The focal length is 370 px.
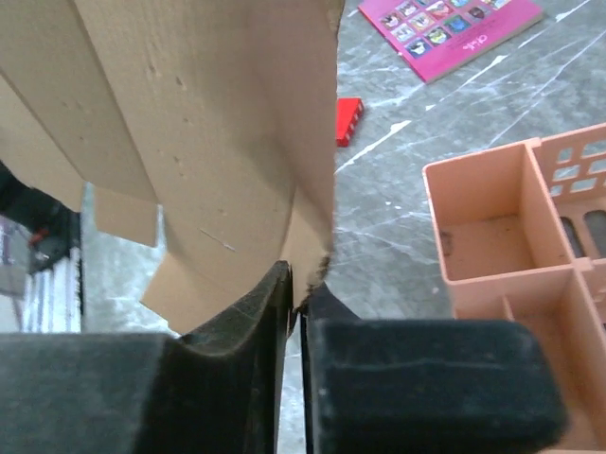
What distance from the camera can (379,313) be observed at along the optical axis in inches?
11.82

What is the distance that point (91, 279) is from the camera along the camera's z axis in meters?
0.466

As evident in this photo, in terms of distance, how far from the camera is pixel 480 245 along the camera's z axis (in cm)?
29.2

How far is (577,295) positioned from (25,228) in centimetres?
66.2

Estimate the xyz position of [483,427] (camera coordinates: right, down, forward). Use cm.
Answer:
(1.7, 2.0, 3.5)

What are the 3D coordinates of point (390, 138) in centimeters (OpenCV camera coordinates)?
(8.2, -8.8, 38.1)

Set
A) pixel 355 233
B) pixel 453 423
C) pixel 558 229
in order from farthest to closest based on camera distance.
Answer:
pixel 355 233, pixel 558 229, pixel 453 423

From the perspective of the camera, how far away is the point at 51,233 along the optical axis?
535mm

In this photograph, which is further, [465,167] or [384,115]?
[384,115]

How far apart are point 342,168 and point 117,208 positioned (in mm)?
218

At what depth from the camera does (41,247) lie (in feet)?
1.728

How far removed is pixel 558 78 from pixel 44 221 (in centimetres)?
66.2

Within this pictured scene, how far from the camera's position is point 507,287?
0.203m

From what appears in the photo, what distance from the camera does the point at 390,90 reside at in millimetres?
414

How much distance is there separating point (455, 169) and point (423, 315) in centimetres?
11.4

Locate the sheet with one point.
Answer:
(190, 124)

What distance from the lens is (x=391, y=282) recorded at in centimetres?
30.9

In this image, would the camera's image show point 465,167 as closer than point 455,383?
No
